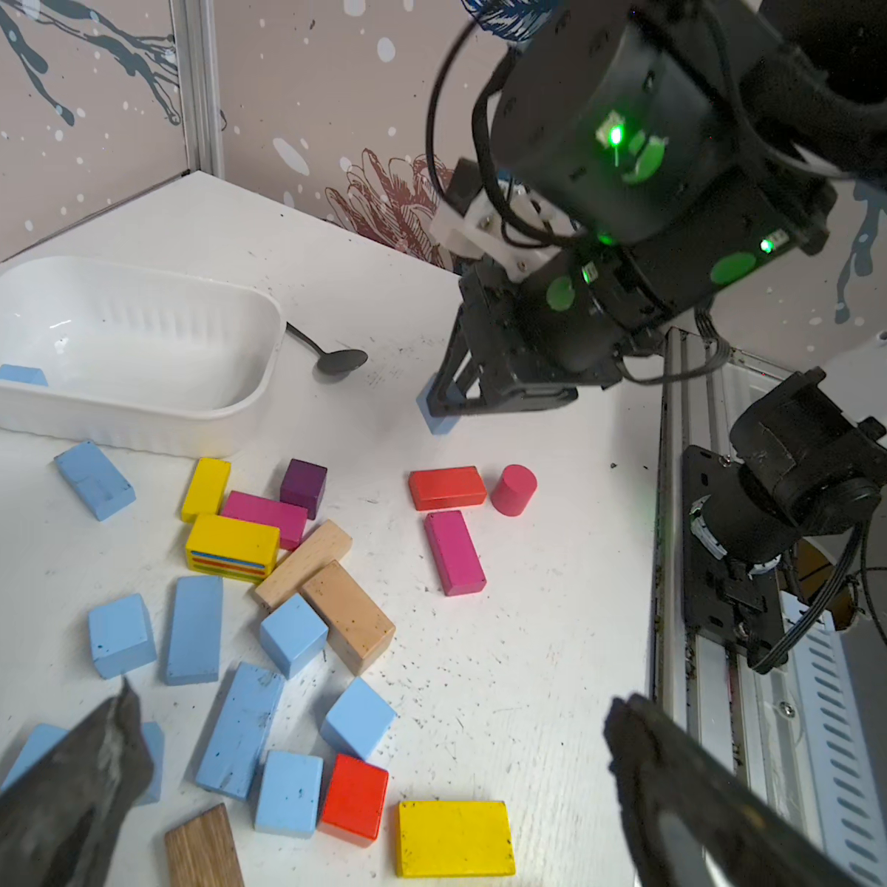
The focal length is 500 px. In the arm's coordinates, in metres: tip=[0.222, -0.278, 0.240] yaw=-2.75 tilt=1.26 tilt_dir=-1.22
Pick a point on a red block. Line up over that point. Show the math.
Red block: pixel (352, 811)
Where the gripper would land: (314, 875)
Offset right in the picture ≈ 0.016 m
Offset up in the picture ≈ 0.020 m
Picture right, in the arm's axes = (cos(yaw), sin(yaw)) = (cos(-2.75), sin(-2.75)) = (-0.924, -0.382)
Picture up, in the arm's axes = (-sin(yaw), cos(yaw)) = (0.382, -0.924)
Move = offset right * picture right + offset up * picture up = 0.016 * (-0.924, -0.382) + 0.020 * (0.382, -0.924) = (-0.007, -0.025) m
Target = tip + move = (0.222, -0.278) + (-0.007, -0.025) = (0.215, -0.303) m
Length of the move = sqrt((-0.007)^2 + (-0.025)^2) = 0.026 m
Already lined up (within 0.02 m)? 0.026 >= 0.02, so no
